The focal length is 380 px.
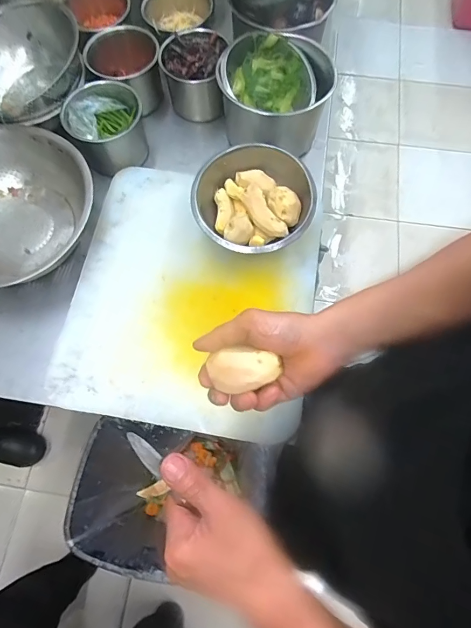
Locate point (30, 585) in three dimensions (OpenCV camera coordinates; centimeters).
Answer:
(-48.4, 64.2, 90.2)

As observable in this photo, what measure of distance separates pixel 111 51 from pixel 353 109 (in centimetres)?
129.2

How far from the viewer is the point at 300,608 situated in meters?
0.262

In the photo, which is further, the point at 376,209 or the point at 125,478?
the point at 376,209

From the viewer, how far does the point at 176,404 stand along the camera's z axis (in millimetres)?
503

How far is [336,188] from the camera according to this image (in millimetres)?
1563

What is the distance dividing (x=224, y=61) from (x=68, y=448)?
44.80 inches

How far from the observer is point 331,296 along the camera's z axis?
142.1 cm

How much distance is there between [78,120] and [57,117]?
4.2 centimetres

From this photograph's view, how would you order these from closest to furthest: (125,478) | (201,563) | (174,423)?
(201,563)
(174,423)
(125,478)

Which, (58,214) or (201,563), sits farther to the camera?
(58,214)

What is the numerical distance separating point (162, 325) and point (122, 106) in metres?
0.375

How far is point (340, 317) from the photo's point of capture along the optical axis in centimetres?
31.8

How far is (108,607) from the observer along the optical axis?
1.129 meters

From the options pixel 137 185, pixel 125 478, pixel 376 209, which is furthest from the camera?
pixel 376 209

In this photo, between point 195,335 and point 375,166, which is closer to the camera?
point 195,335

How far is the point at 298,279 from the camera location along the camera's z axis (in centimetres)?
57.0

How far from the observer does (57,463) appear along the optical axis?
3.958ft

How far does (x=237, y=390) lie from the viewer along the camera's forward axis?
13.18 inches

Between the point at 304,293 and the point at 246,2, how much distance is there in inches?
18.12

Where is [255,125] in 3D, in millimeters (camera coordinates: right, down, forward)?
(33, -320, 649)

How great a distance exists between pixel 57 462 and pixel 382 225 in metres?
1.446

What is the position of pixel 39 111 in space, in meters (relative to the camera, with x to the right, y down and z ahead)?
(-0.309, -0.319, 0.602)
